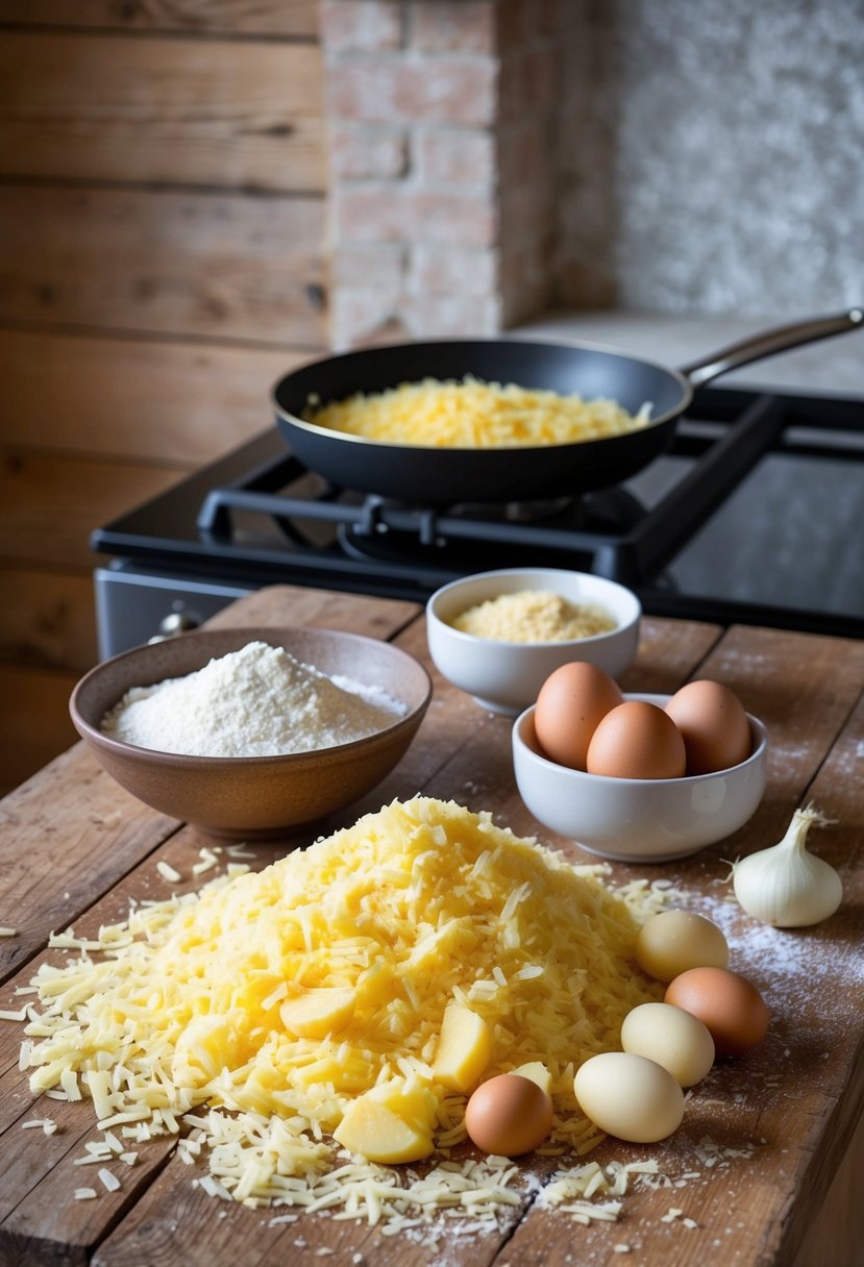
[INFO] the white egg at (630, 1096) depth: 1.13 meters
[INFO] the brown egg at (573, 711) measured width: 0.04 meters
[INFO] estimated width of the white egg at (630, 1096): 0.04 meters
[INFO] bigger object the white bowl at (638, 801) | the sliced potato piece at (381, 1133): The white bowl
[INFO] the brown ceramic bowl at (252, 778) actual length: 0.19 meters
